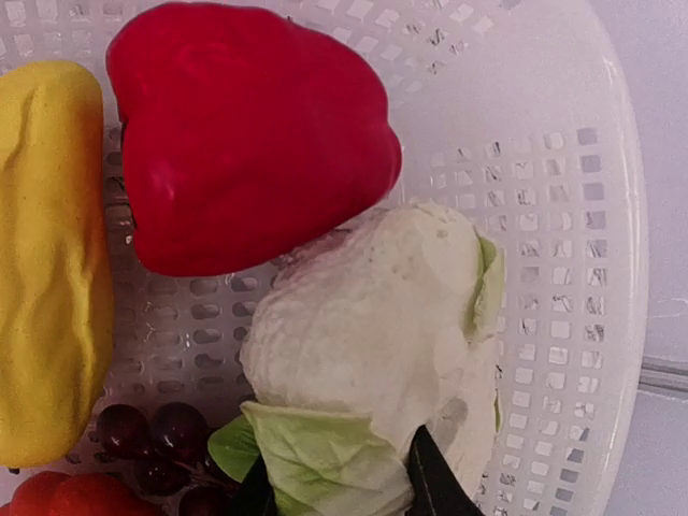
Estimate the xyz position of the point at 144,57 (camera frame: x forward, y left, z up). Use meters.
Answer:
(0.068, 0.043, 0.045)

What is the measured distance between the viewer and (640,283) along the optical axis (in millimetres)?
114

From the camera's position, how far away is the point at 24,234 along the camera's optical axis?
64mm

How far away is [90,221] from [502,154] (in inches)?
6.09

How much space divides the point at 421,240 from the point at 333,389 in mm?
40

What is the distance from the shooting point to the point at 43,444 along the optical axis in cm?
6.8

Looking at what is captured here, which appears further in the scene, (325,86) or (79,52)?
(79,52)

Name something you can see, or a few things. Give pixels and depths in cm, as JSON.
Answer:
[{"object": "glossy red pepper", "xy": [247, 140], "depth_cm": 7.4}, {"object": "pitted white cauliflower", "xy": [366, 323], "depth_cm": 7.6}]

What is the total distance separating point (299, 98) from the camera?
0.262 ft

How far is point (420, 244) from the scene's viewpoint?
0.281 ft

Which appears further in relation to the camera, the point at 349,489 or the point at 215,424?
the point at 215,424

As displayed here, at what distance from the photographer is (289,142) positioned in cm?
8.0

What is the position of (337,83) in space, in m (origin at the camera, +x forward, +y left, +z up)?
(0.087, 0.000, 0.043)

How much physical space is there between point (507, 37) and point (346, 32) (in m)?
0.08

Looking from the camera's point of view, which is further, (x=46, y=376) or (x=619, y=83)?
(x=619, y=83)

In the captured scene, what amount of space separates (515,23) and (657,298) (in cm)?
34.1

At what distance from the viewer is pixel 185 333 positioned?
0.13 metres

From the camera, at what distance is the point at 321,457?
0.07 m
